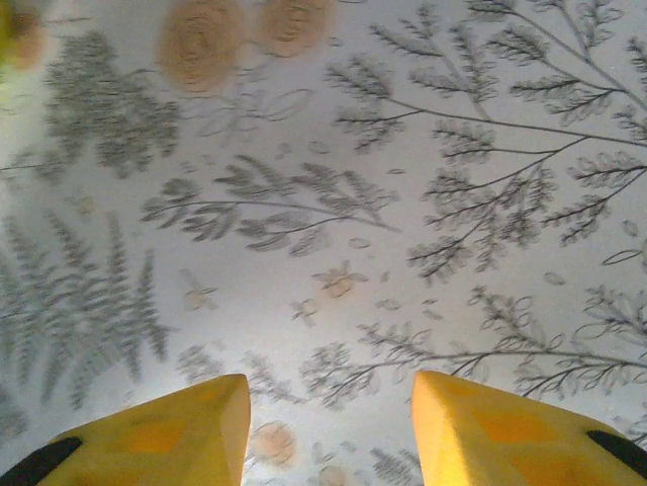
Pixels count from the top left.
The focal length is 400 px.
Input: What's the distance from my viewpoint to the spot at (477,292) (cm)? No need to be exact.
Output: 12 cm
Input: Is the spot at (414,247) less than 30 cm from the camera?
Output: yes
Input: In this picture, how far from the camera is the spot at (351,84) (cm)? No need to be exact.
Output: 14 cm
Input: Guess how far the spot at (292,208) is from the lens. (Unit: cm) No need to be exact.
Output: 15 cm
Input: Is the gap between the camera and the spot at (369,408) smaller than 6 cm?
Output: no
Input: Looking at this photo, what's the depth of the spot at (546,277) (cm)? No need to be exact.
Output: 12 cm
Input: From the spot at (414,247), how far is the spot at (292,208) (cm)? No need to be exact.
Output: 5 cm
Input: depth from camera for the spot at (151,72)
(Unit: cm) No need to be exact.
Output: 17 cm
